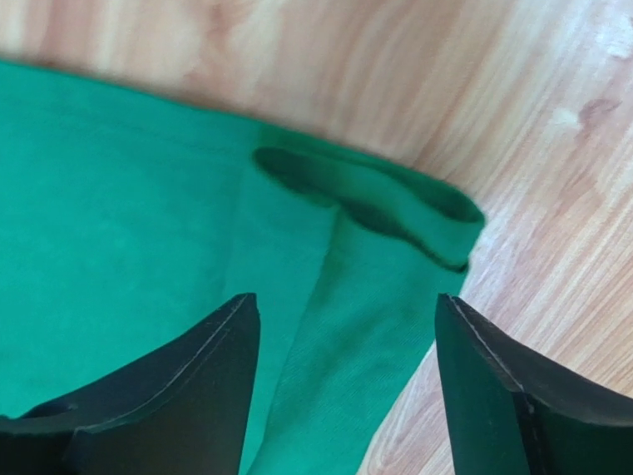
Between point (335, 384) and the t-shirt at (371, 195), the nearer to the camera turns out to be the t-shirt at (371, 195).
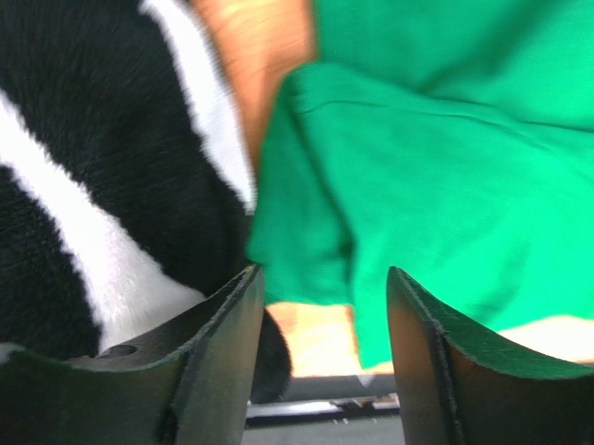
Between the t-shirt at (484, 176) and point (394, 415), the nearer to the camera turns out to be the t-shirt at (484, 176).
